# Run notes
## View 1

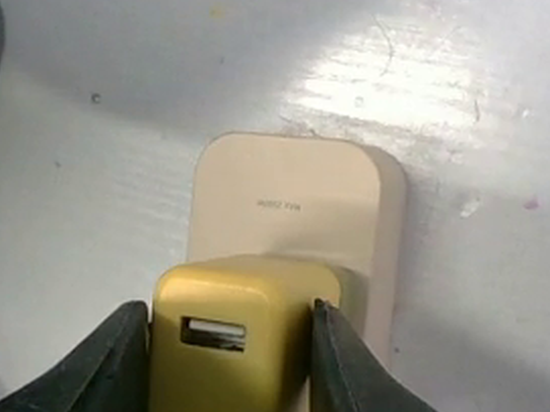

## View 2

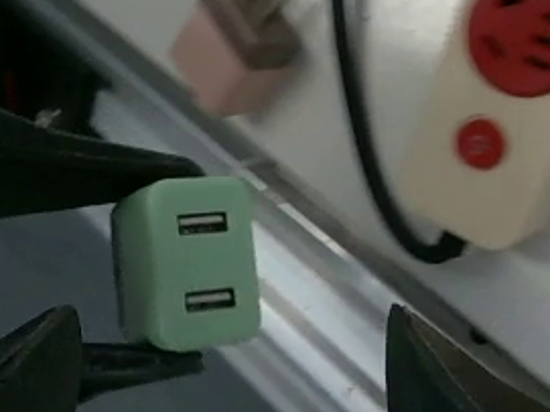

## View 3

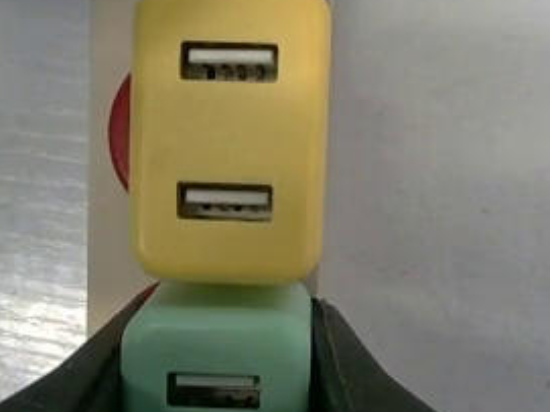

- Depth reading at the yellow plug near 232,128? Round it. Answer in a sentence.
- The yellow plug near 232,128 appears at a camera distance of 9 cm.
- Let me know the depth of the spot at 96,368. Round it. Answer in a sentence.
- Relative to the camera, the spot at 96,368 sits at a depth of 11 cm.
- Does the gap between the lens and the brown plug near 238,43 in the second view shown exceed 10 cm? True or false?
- true
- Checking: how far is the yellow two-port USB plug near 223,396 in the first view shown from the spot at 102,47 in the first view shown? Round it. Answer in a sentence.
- The distance separating the yellow two-port USB plug near 223,396 in the first view shown and the spot at 102,47 in the first view shown is roughly 13 cm.
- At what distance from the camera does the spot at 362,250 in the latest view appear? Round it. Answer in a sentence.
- The spot at 362,250 in the latest view appears at a camera distance of 17 cm.
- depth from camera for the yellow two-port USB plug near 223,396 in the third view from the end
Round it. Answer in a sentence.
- Looking through the camera, the yellow two-port USB plug near 223,396 in the third view from the end is about 13 cm away.
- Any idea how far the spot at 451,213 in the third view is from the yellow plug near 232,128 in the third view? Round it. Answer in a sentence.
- Going straight from the spot at 451,213 in the third view to the yellow plug near 232,128 in the third view covers 9 cm.
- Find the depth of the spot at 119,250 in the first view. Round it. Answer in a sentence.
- From where the picture was taken, the spot at 119,250 in the first view is about 23 cm away.
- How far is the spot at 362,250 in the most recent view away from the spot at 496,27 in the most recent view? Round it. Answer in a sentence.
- The spot at 362,250 in the most recent view and the spot at 496,27 in the most recent view are 5 cm apart.
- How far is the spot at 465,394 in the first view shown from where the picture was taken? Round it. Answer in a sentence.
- The spot at 465,394 in the first view shown sits 20 cm from the camera.
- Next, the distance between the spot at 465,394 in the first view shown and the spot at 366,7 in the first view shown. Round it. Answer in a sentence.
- The distance separating the spot at 465,394 in the first view shown and the spot at 366,7 in the first view shown is roughly 10 cm.
